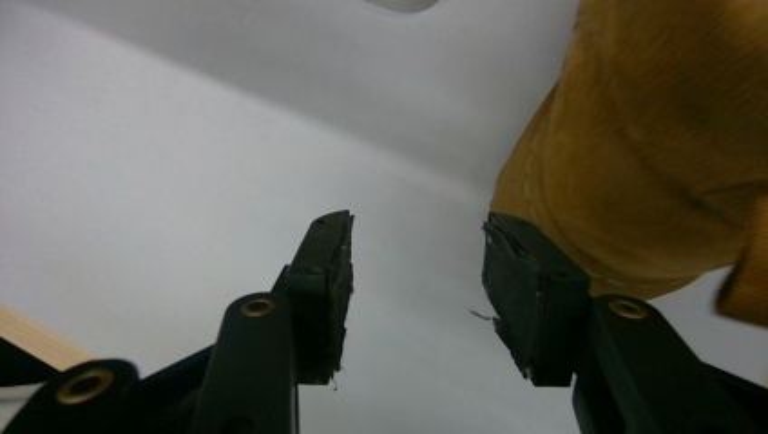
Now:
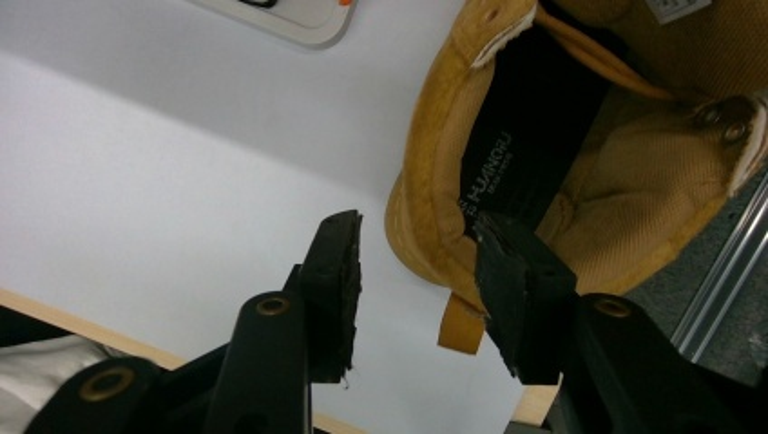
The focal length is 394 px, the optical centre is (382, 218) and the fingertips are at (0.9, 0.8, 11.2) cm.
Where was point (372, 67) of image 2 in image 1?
[475, 32]
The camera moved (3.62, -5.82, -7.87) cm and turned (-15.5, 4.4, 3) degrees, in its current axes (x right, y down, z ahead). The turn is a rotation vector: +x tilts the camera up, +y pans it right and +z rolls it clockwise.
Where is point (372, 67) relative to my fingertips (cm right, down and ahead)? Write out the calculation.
Same point in image 1: (475, 32)
Lens distortion: small
Without the rotation = (475, 32) rotated by (15.5, -4.4, -3) degrees = (444, -122)
Parallax in y = -122 - 67 = -189 px
Pixels from centre = -122 - 218 = -340 px
Depth = (focal length · move down - pixels from centre · move ahead) / parallax = (394 · (-5.82) - (-340) · (-7.87)) / (-189) = (-2293.08 - 2675.8) / (-189) = -4968.88 / (-189) = 26.3 cm
Right of the camera = (x - centre x) · depth / focal length = (372 - 382) · 26.3 / 394 = -0.7 cm
Down from the camera = (y - centre y) · depth / focal length = (67 - 218) · 26.3 / 394 = -10.1 cm
Offset = (right, down, depth) - fingertips = (-0.7, -10.1, 26.3) - (0.9, 0.8, 11.2) = (-1.6, -10.9, 15.1) cm
Between the fingers? no
